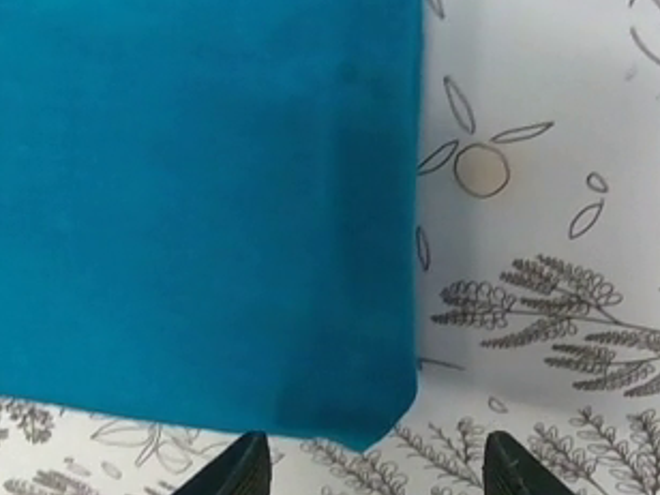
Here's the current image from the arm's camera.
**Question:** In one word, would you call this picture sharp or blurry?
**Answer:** Blurry

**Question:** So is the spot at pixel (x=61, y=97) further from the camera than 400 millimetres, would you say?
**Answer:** no

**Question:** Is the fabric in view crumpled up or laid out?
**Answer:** Laid out mostly flat

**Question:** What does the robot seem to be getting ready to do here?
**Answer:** Handling or folding a cloth

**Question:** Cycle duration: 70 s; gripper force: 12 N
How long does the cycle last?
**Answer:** The cycle lasts 70 seconds.

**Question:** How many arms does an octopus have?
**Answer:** An octopus has eight arms.

